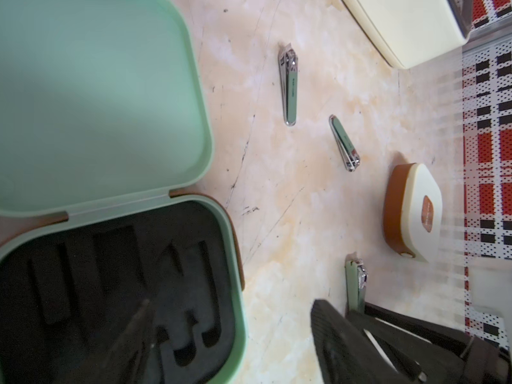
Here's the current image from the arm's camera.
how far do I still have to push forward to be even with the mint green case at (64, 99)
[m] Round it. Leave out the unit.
0.04

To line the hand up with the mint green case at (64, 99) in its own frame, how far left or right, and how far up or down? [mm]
77 to the left; 78 up

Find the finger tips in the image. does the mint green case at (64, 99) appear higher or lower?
higher

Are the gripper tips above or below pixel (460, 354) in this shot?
above

